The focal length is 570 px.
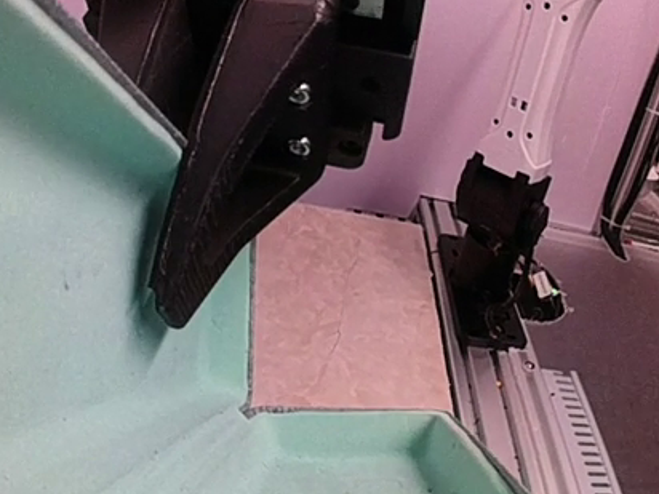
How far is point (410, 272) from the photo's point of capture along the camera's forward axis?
0.606m

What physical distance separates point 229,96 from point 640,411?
49.6cm

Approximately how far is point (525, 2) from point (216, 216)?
40.4 centimetres

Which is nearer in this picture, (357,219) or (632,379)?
(632,379)

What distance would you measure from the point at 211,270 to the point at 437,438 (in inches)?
3.42

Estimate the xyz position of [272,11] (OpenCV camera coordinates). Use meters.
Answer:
(-0.013, -0.054, 0.123)

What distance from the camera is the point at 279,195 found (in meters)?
0.149

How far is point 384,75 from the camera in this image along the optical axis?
0.149 metres

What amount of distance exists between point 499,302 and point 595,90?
362 mm

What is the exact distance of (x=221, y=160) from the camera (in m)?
0.118

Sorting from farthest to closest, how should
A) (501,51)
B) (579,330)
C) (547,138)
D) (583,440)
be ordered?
(501,51), (579,330), (547,138), (583,440)

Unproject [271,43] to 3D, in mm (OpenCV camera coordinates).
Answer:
(-13, -46, 122)

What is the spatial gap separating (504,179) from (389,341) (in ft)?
0.586

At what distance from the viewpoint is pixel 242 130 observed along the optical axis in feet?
0.389

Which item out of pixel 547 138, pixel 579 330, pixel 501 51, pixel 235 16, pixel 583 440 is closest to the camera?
pixel 235 16

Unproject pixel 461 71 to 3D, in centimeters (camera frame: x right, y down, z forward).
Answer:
(16.9, -22.8, 69.4)

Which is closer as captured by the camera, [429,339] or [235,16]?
[235,16]

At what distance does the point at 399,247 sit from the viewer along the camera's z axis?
65.3cm

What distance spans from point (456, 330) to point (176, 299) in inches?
17.33

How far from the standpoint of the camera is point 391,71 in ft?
0.482

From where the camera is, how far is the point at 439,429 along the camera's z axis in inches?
6.56

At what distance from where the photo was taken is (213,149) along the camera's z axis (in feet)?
0.388
